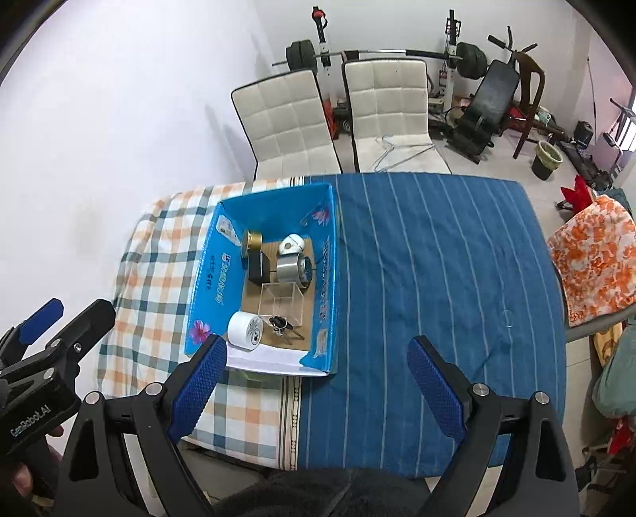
Seen from the camera, the surface at x=507, y=220 lies at a depth of 0.441 m.
A string stretched from the surface at x=514, y=308 to the surface at x=286, y=188 would measure 0.518 m.
The surface at x=224, y=197 sits 0.636 m from the camera.
